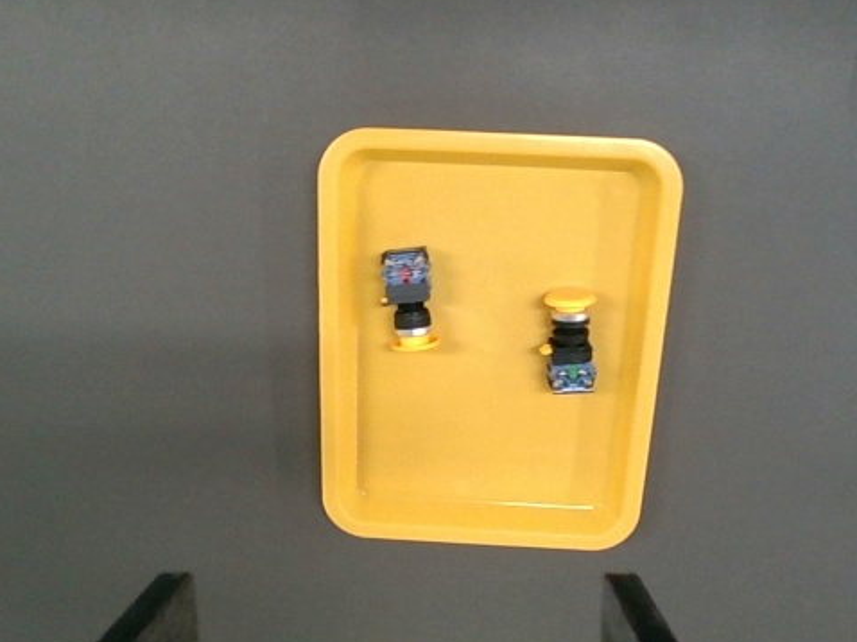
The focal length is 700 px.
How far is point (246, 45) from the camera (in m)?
0.513
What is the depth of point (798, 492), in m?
0.585
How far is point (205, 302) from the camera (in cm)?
57.1
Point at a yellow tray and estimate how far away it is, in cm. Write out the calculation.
Pixel: (452, 445)
Edges: (484, 542), (502, 136)
Span in the image = √((502 − 484)² + (542 − 136)²) = 406 px
Actual span ≈ 32.8 cm
Distance = focal length × actual span / span in the image = 700 × 32.8 / 406 = 56.6 cm
